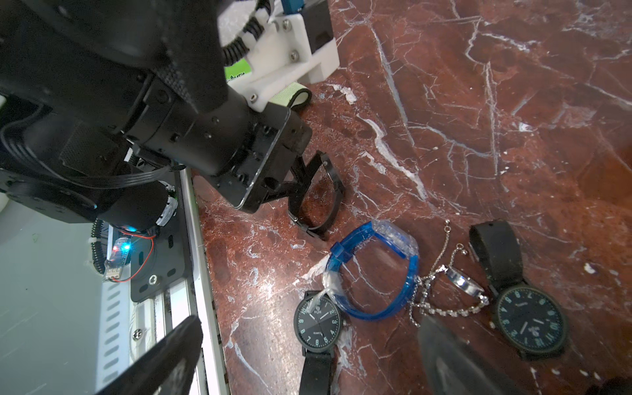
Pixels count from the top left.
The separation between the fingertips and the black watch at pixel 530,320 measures 161 millimetres.
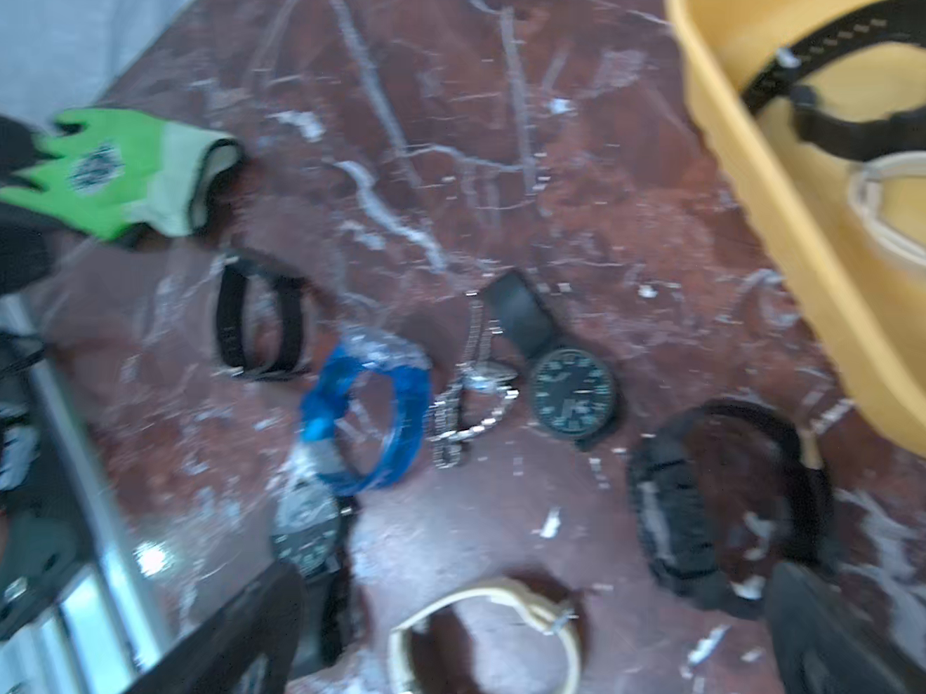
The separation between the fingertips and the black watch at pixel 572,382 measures 131 millimetres.
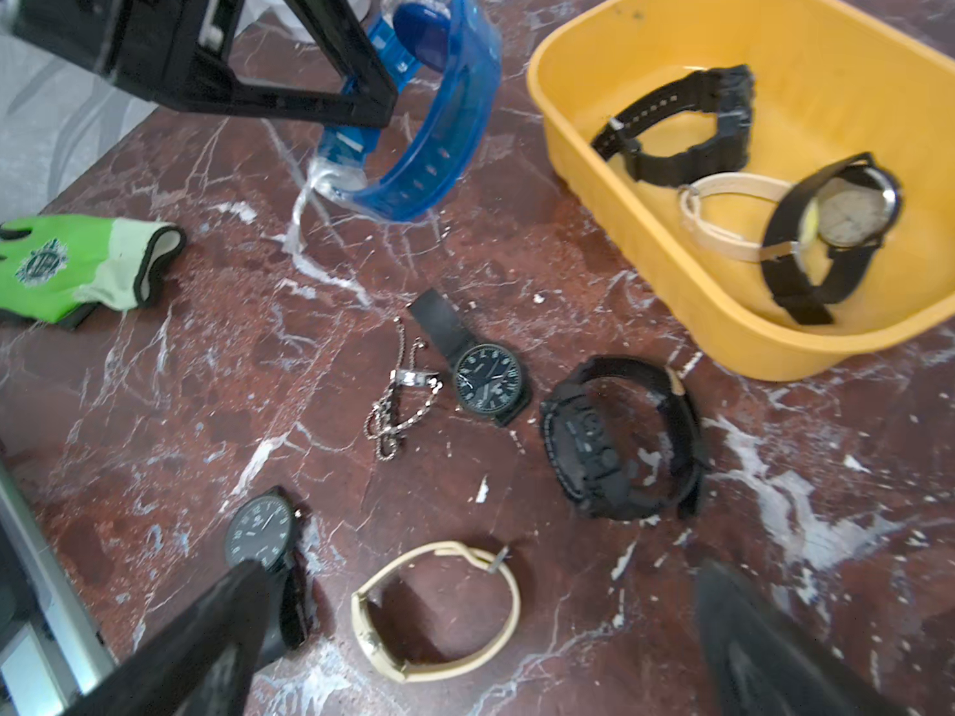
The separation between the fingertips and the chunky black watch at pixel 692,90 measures 314 millimetres.
